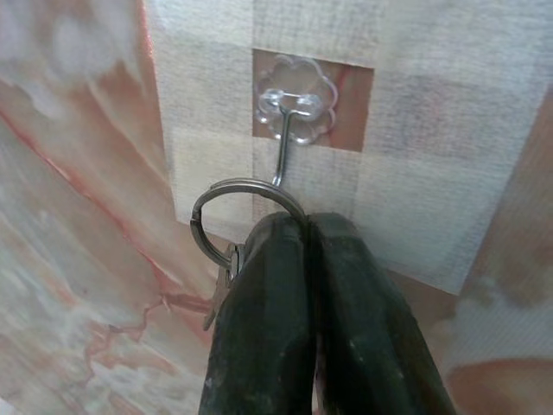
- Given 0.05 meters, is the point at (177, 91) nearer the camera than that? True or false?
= false
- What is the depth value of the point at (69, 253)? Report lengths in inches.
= 8.1
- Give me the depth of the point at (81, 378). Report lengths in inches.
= 12.6
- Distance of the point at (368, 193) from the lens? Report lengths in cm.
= 10.7
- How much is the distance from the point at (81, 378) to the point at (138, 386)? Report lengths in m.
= 0.084
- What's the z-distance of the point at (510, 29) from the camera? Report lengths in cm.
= 7.4
